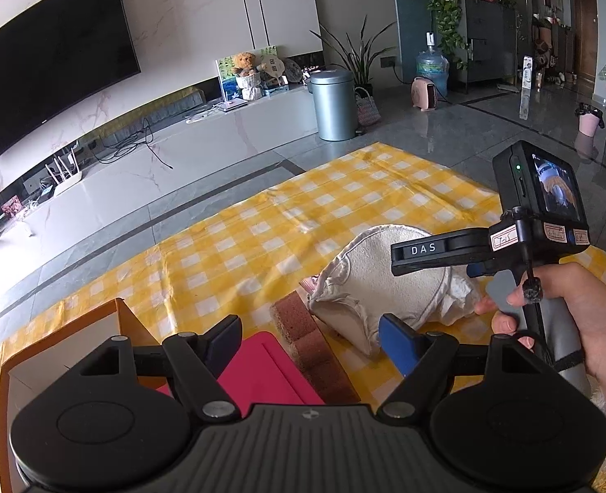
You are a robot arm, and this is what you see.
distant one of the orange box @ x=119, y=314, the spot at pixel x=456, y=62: spot at pixel x=456, y=62
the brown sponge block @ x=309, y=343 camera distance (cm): 24
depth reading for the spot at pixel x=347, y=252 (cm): 35
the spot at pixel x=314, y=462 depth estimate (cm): 5
